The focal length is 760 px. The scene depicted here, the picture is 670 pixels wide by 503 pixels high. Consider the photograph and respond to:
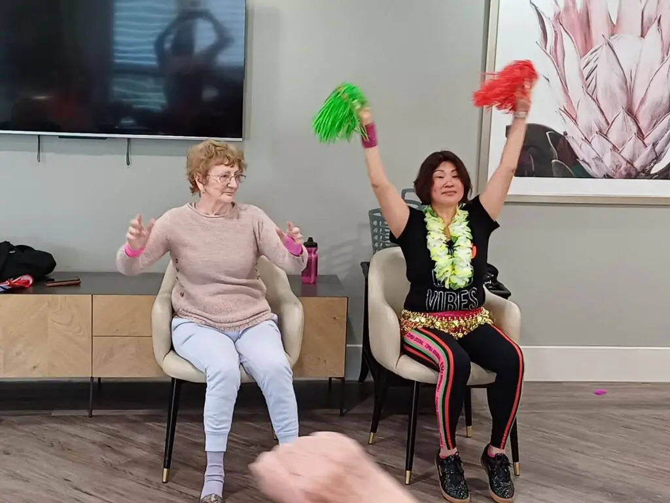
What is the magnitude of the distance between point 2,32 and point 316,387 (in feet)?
6.39

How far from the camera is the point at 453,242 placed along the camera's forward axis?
260 centimetres

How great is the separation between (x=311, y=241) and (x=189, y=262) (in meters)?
0.77

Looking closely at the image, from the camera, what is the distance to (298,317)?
2635 millimetres

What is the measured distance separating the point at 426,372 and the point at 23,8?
6.80 feet

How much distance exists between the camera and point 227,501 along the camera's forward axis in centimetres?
239

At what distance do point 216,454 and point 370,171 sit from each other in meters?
1.04

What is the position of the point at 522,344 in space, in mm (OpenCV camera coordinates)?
(889, 442, 3602)

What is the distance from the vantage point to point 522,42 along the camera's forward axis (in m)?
3.31

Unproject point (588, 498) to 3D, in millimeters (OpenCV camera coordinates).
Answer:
(833, 809, 2494)

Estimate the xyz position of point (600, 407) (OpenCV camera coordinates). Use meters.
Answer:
(1.15, 0.68, 3.30)

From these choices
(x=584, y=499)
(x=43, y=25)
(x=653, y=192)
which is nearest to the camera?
(x=584, y=499)

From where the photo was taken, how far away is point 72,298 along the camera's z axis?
2814 mm

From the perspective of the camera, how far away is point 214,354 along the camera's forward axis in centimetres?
240

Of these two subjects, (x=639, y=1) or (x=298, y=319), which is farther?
(x=639, y=1)

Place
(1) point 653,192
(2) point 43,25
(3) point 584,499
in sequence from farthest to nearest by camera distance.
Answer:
(1) point 653,192 > (2) point 43,25 > (3) point 584,499

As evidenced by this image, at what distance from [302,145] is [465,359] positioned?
1300mm

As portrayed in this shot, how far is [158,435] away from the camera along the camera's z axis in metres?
2.84

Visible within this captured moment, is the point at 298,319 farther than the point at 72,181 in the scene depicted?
No

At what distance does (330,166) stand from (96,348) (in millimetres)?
1246

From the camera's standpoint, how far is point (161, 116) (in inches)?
122

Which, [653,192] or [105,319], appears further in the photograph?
[653,192]

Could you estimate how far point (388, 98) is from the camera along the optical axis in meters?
3.31
